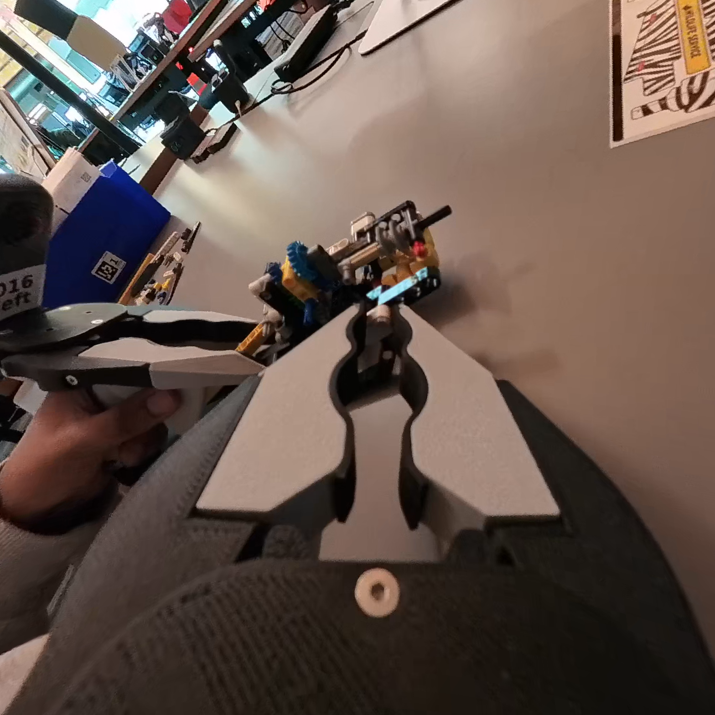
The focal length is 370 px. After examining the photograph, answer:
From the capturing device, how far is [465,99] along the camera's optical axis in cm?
26.2

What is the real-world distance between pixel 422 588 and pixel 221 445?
1.87 inches

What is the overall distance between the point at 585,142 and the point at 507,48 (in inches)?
5.74

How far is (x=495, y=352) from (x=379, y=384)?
2.44 inches

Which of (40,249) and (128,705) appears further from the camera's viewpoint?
(40,249)

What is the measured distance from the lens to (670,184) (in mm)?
143

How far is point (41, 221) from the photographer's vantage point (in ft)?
0.717

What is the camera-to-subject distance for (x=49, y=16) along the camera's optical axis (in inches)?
80.89

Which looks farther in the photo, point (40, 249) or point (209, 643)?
point (40, 249)

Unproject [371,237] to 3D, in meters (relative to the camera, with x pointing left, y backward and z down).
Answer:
(-0.008, -0.184, -0.061)

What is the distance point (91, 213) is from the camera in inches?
21.24

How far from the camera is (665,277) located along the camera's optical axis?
0.427ft

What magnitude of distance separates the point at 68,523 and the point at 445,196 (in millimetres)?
326

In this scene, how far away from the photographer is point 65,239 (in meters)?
0.522

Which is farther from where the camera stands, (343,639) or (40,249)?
(40,249)

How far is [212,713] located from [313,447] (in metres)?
0.040

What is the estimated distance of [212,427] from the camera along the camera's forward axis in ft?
0.273

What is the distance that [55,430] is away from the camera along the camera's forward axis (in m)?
0.238

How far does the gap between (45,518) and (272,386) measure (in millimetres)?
247

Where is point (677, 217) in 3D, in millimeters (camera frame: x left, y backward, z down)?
(-129, -136, -56)

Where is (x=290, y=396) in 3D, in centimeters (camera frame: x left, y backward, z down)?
(1.6, -9.0, 0.9)
